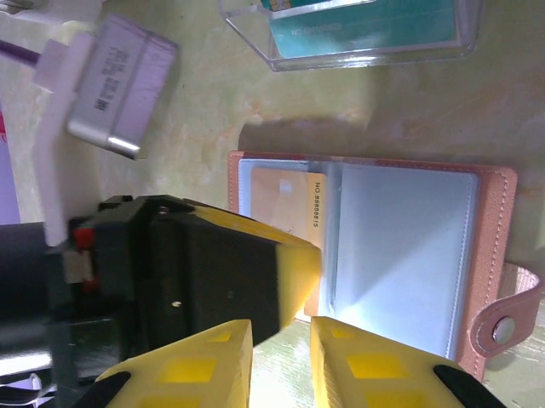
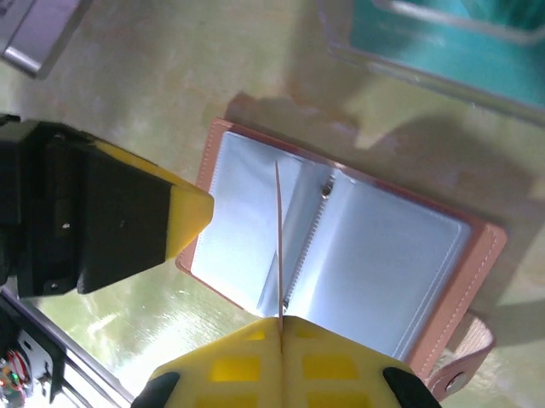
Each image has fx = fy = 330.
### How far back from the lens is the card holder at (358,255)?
~157 mm

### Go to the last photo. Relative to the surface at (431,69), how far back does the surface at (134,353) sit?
~138 mm

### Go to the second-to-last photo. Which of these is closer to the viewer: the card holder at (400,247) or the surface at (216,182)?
the card holder at (400,247)

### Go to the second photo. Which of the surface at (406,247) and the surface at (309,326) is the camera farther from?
the surface at (406,247)

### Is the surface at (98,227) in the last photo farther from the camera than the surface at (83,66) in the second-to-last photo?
yes

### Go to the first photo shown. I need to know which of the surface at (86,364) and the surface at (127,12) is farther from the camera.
the surface at (127,12)

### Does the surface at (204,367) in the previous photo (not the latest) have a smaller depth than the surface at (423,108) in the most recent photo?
yes

